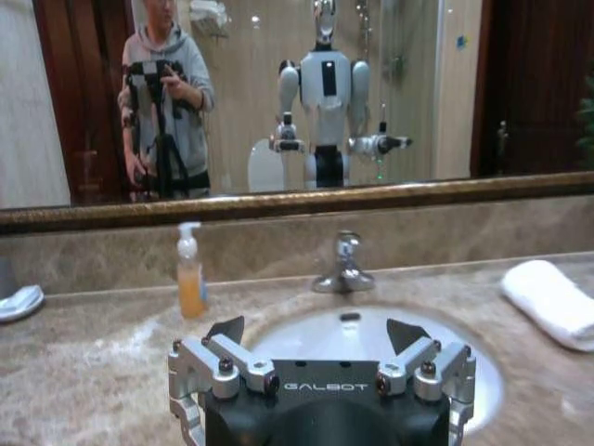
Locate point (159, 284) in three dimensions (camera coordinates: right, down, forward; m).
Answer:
(-0.301, 0.100, 0.644)

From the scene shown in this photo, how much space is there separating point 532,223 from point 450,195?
21.3 cm

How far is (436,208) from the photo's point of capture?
2.145ft

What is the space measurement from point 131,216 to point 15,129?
2.046 ft

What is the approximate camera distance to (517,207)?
2.187 ft

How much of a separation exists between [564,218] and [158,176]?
1198mm

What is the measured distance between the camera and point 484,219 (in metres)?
0.67

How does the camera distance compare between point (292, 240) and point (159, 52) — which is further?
point (159, 52)

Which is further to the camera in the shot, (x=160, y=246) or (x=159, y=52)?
(x=159, y=52)

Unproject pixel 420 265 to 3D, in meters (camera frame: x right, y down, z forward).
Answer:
(0.280, 0.073, 0.688)

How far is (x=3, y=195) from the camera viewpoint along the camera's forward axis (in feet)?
2.86

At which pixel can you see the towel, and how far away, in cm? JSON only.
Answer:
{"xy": [552, 300], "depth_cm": 45.5}

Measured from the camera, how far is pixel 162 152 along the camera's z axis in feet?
3.55

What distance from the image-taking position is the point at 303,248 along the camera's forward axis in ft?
2.15

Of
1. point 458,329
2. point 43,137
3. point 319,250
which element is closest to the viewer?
point 458,329

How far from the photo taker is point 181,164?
3.639 ft

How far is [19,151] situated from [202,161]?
1.754 feet

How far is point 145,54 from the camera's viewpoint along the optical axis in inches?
41.65
